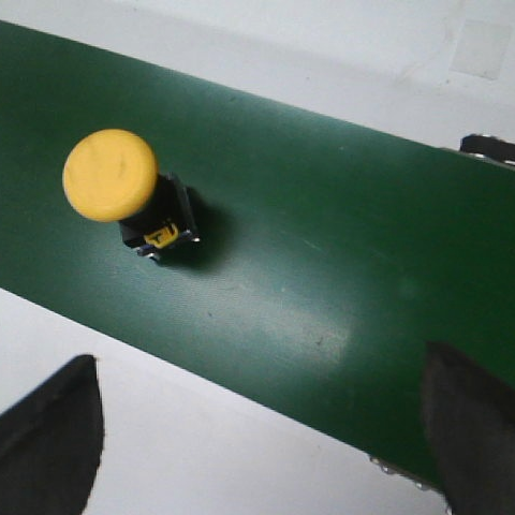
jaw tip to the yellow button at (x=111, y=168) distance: 11 cm
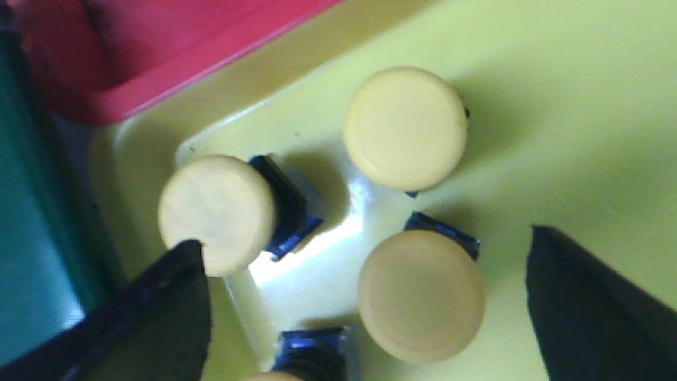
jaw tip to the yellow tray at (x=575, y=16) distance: 17 cm
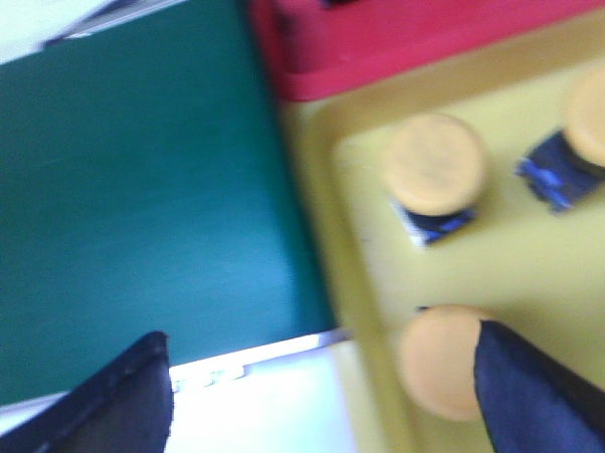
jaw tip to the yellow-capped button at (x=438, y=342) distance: 6 cm
